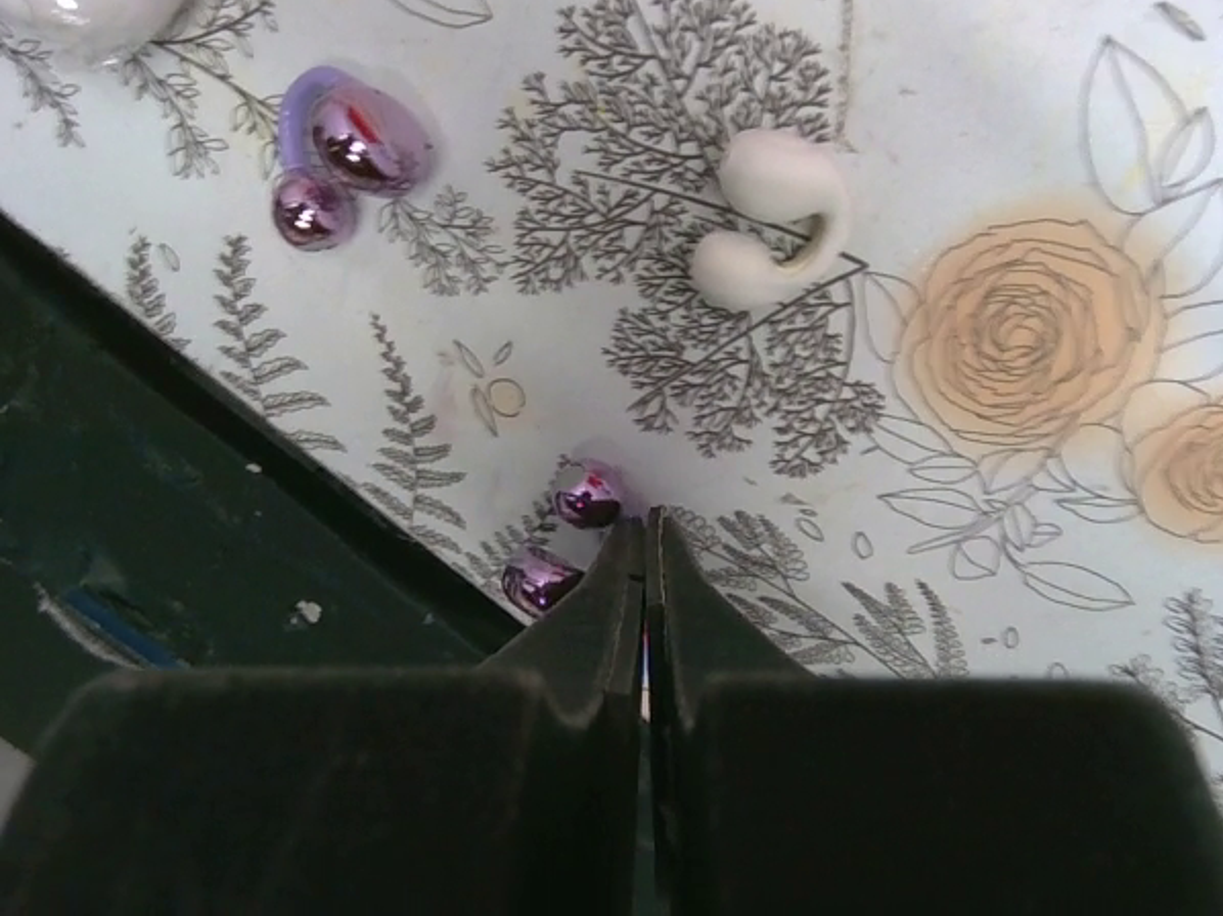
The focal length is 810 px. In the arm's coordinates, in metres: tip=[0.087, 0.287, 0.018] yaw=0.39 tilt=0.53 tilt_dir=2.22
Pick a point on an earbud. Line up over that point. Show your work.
Earbud: pixel (780, 178)
Spot straight below the gripper: (653, 522)
Offset right in the picture: about 0.021 m
Offset up in the picture: about 0.064 m
Picture right, in the arm's axes = (cos(yaw), sin(yaw)) = (cos(0.39), sin(0.39)) = (0.925, 0.380)
Picture up, in the arm's axes = (-sin(yaw), cos(yaw)) = (-0.380, 0.925)
Move = offset right * picture right + offset up * picture up = 0.021 * (0.925, 0.380) + 0.064 * (-0.380, 0.925) = (-0.005, 0.067) m
Target = tip + move = (0.087, 0.287) + (-0.005, 0.067) = (0.082, 0.354) m
Length of the move = sqrt((-0.005)^2 + 0.067^2) = 0.067 m
Lined up before moving (within 0.02 m)? 0.067 >= 0.02, so no
